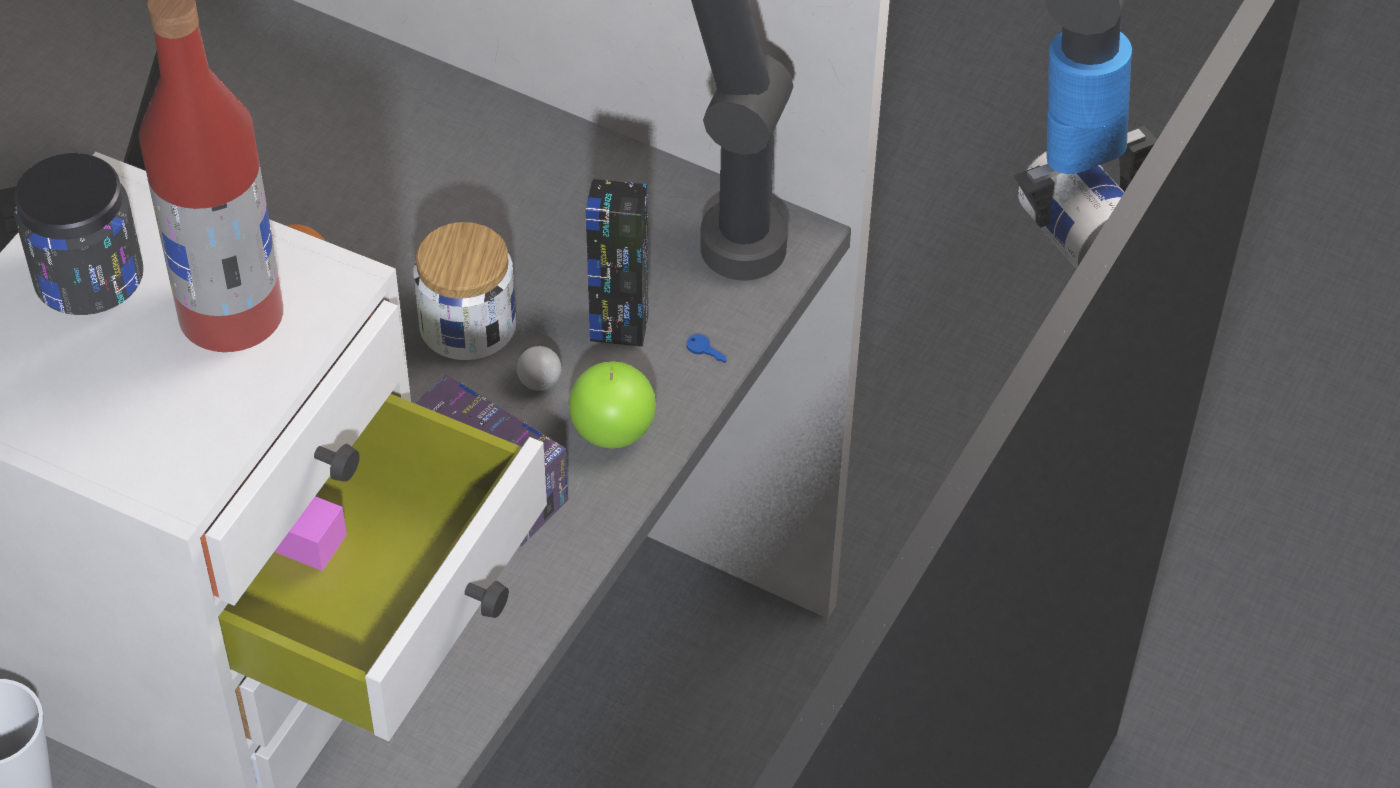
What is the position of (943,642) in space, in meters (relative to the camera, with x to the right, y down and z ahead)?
(0.165, 0.168, 1.801)

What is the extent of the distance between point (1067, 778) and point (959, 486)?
42.06 inches

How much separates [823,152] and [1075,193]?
0.937ft

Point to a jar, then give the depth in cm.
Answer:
(78, 234), 185.7 cm

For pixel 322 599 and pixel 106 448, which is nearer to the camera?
pixel 106 448

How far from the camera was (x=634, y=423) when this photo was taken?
230.8 centimetres

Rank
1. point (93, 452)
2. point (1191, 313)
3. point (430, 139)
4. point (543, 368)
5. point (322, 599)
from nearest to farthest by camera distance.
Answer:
point (93, 452)
point (322, 599)
point (1191, 313)
point (543, 368)
point (430, 139)

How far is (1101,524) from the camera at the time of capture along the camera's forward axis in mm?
2229

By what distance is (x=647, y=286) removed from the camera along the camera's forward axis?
2409mm

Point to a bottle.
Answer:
(207, 193)

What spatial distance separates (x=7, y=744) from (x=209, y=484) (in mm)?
416

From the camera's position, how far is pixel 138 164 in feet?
8.215

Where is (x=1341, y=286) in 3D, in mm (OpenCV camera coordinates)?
(807, -135, 3348)

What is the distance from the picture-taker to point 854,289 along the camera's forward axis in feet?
8.476

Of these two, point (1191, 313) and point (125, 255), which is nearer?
point (125, 255)

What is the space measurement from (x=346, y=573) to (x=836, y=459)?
88.9 cm

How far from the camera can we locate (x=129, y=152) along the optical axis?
253.0 cm

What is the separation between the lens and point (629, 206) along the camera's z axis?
7.524 feet

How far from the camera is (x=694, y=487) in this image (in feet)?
9.743
